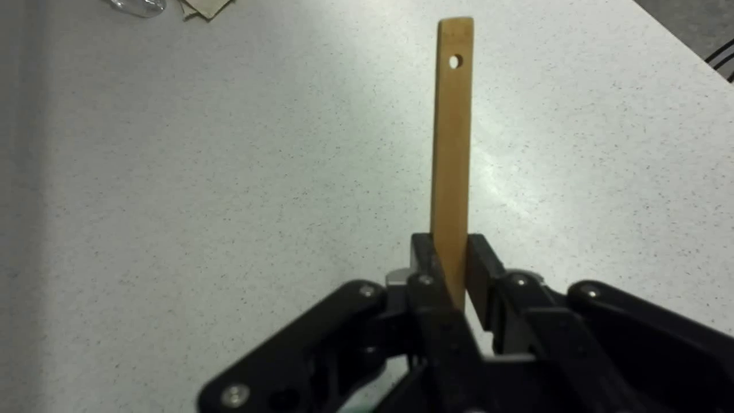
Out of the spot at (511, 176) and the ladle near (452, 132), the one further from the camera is the spot at (511, 176).
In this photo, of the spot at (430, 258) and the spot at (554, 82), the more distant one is the spot at (554, 82).
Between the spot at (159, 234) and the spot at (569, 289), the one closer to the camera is the spot at (569, 289).
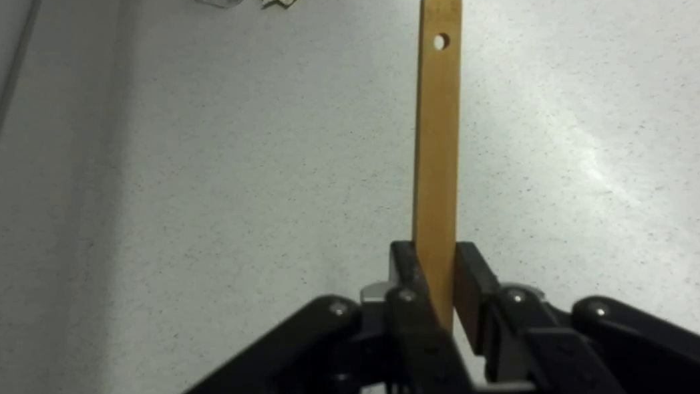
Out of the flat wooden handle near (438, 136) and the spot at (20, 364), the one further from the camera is the spot at (20, 364).
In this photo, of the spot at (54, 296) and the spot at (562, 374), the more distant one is the spot at (54, 296).
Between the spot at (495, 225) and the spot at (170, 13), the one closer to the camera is the spot at (495, 225).
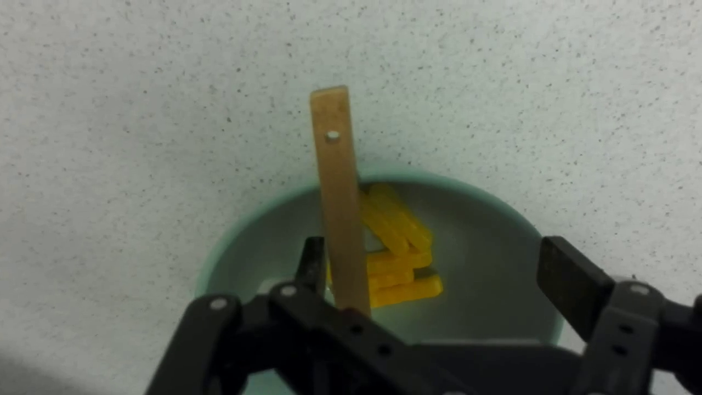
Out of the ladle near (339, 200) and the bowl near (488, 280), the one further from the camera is the bowl.
